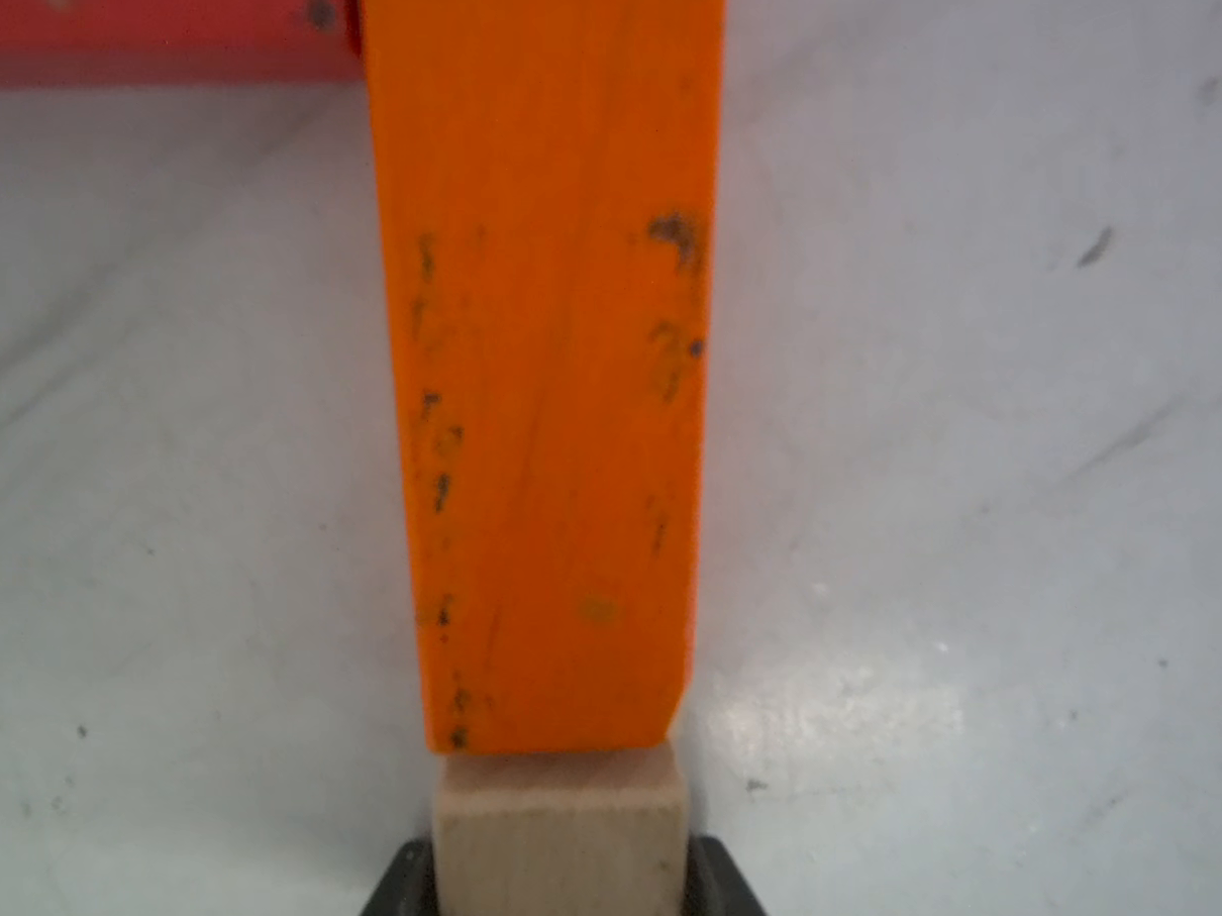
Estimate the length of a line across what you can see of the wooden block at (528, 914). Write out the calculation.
True size ≈ 2.7 cm
Opposite edges: (441, 914), (680, 914)
Size in pixels = 680 − 441 = 239 px
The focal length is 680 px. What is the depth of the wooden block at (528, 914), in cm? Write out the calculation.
Distance from the camera = focal length × true size ÷ size in pixels = 680 × 2.7 ÷ 239 = 7.7 cm
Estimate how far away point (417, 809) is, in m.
0.091
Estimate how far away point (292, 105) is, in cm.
6.3
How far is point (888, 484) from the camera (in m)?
0.076
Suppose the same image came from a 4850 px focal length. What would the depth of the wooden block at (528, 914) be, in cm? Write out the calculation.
Distance from the camera = focal length × true size ÷ size in pixels = 4850 × 2.7 ÷ 239 = 54.8 cm
